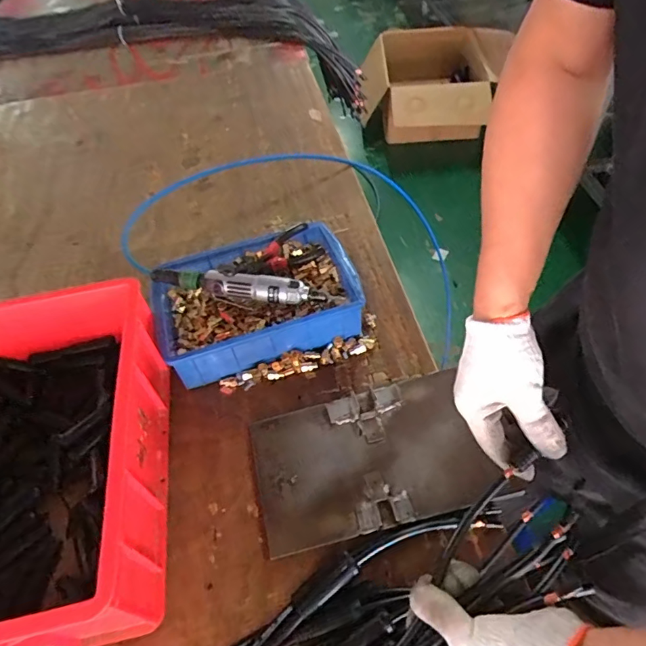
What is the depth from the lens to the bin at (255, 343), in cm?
71.2
